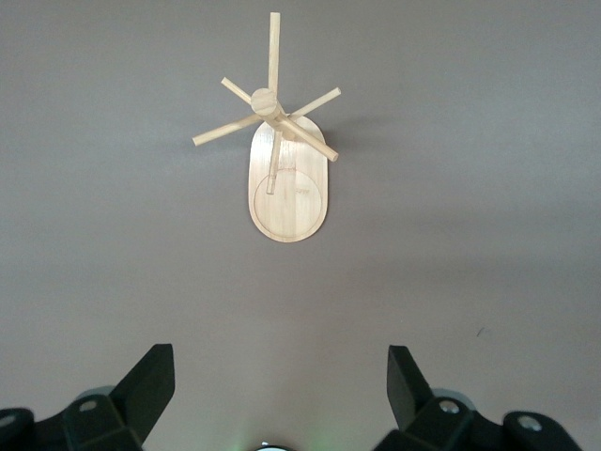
- I'm checking: the spot at pixel (379,143) further than 20 inches from the camera?
= Yes
- Where along the depth axis is the spot at pixel (271,404), counting from the camera? I need it in inches. Digits only.
= 27.9
- Estimate the distance between the camera and the spot at pixel (250,144). I need it in inches. Digits only.
= 24.8
- Depth of the spot at pixel (256,318) from the viewer? I need it in inches. Digits only.
= 26.8
- camera to the spot at pixel (344,332) distance pls
I need it in inches. Digits only.
= 26.7
- Based on this photo, what's the distance between the spot at pixel (344,332) and the spot at pixel (207,241)? I need it in inches. Digits only.
= 11.9
- Find the distance between the spot at pixel (207,241) and the camera. I need it in inches. Digits only.
= 26.0
